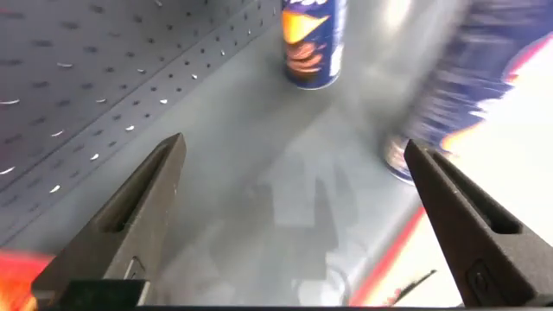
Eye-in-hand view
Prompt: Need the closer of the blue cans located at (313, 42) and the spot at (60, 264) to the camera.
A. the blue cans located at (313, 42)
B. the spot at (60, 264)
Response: B

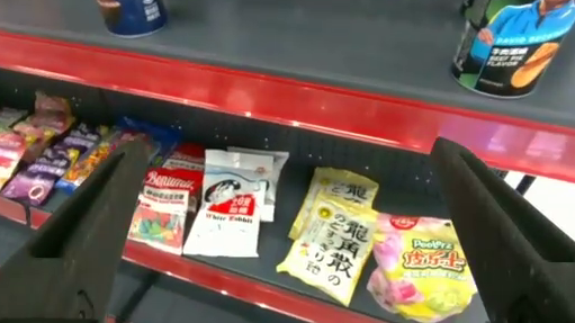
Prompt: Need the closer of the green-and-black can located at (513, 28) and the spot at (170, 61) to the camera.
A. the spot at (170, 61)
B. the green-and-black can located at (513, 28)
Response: B

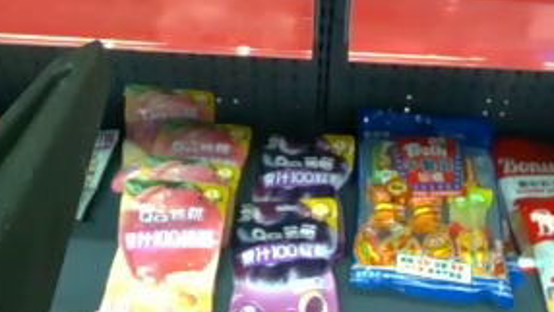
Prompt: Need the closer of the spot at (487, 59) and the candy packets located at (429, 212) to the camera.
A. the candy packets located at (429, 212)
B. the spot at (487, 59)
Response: B

